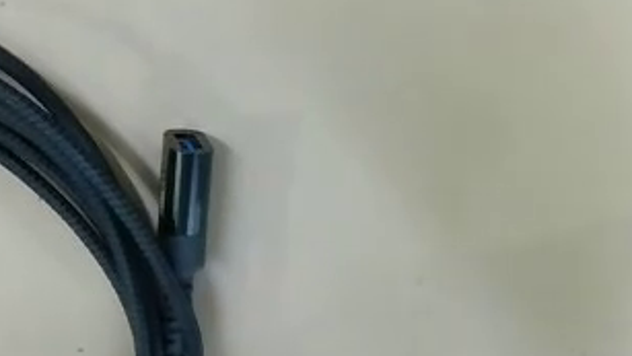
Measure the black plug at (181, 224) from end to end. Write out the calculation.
Actual size ≈ 3.5 cm
Opposite edges: (178, 276), (189, 130)
Size in the image = √((189 - 178)² + (276 - 130)²) = 146 px
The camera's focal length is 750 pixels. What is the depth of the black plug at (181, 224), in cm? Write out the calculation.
Distance from the camera = focal length · actual size / size in the image = 750 · 3.5 / 146 = 18.0 cm
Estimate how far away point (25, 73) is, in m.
0.168
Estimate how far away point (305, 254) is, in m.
0.186
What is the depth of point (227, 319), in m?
0.196
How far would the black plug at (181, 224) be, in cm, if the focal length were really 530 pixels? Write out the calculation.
Distance from the camera = focal length · actual size / size in the image = 530 · 3.5 / 146 = 12.7 cm
